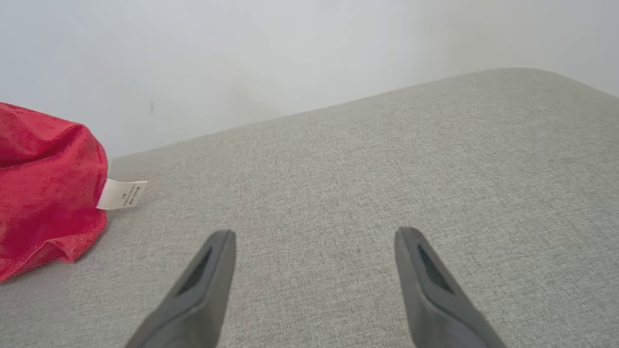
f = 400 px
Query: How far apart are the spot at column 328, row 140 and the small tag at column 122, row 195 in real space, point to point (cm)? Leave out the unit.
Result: 18.0
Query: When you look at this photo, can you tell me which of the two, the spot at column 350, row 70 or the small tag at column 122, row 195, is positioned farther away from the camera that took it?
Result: spot at column 350, row 70
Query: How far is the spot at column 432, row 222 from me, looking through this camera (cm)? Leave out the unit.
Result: 22.7
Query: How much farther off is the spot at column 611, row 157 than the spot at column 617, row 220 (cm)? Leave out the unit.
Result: 5.1
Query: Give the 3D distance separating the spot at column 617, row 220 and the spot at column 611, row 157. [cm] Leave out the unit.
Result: 7.1
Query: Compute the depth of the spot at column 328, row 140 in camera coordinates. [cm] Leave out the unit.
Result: 35.5
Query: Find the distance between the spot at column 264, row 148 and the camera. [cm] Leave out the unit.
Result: 36.8
